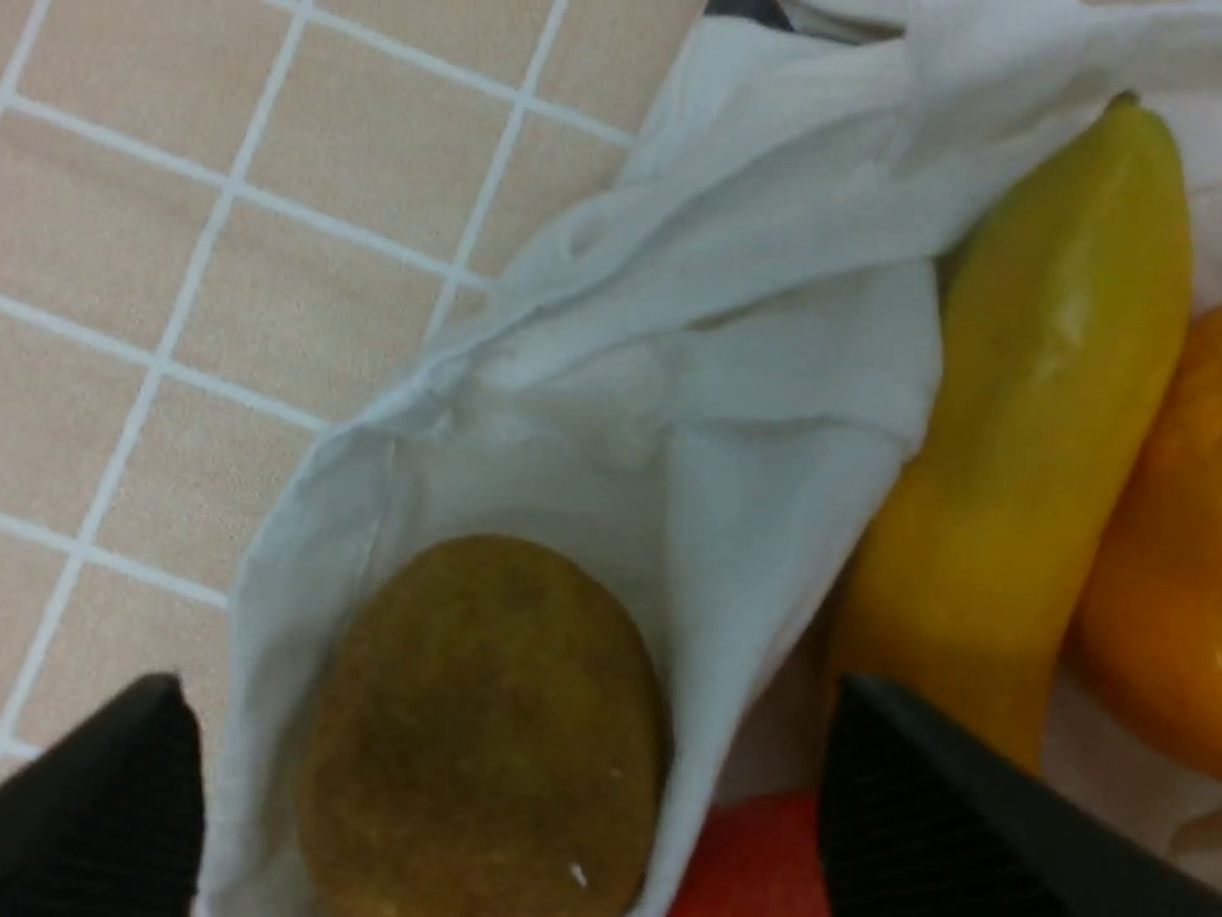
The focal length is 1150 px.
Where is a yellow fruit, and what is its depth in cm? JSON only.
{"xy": [1035, 432], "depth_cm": 16.0}
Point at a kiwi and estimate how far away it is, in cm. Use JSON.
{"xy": [488, 734], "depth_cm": 13.8}
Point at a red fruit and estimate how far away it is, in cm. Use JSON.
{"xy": [755, 860], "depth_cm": 15.5}
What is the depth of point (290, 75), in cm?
22.7
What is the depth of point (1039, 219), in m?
0.159
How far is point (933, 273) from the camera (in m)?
0.170
